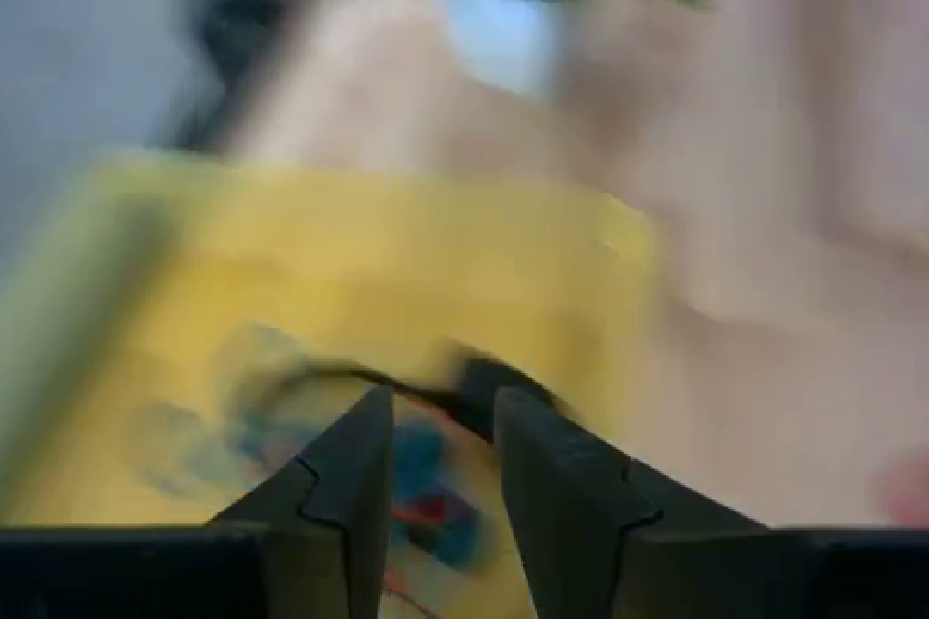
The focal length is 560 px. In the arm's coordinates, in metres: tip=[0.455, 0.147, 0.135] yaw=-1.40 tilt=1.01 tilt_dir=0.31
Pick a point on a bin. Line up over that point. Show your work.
Bin: pixel (356, 258)
Where the gripper would land: (496, 555)
Offset right in the image ~ -0.050 m
Offset up in the image ~ 0.132 m
Image right, in the arm's axes = (cos(yaw), sin(yaw)) = (cos(-1.40), sin(-1.40)) = (0.170, -0.985)
Image up, in the arm's axes = (-sin(yaw), cos(yaw)) = (0.985, 0.170)
Move = offset right * image right + offset up * image up = -0.050 * (0.170, -0.985) + 0.132 * (0.985, 0.170) = (0.122, 0.072) m
New position = tip + move = (0.455, 0.147) + (0.122, 0.072) = (0.577, 0.219) m
Distance to move = sqrt(0.122**2 + 0.072**2) = 0.142 m
Lined up before moving (within 0.02 m)? 0.142 >= 0.02, so no
